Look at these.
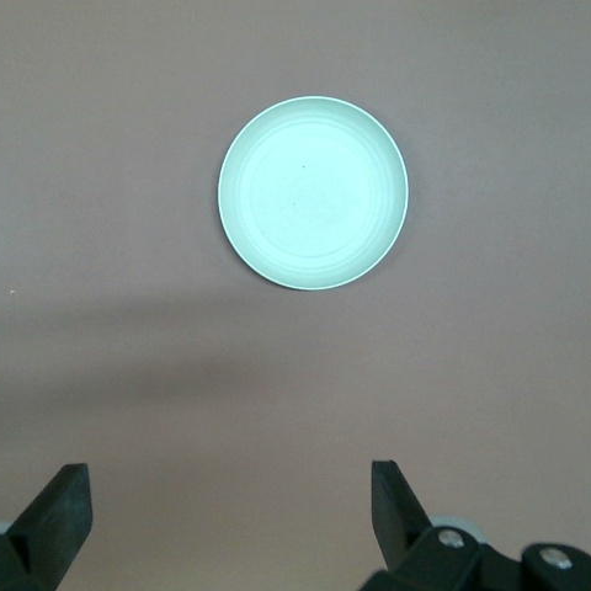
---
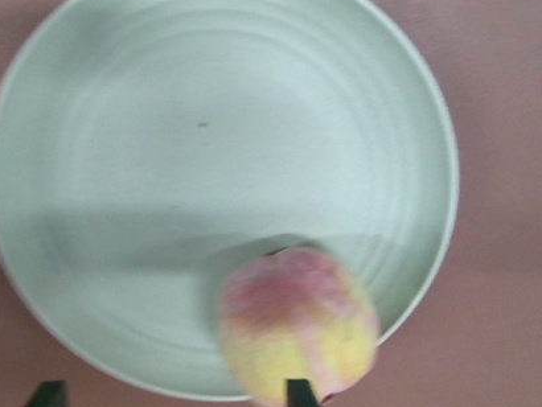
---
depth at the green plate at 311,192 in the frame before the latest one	580 mm
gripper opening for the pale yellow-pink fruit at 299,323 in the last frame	70 mm
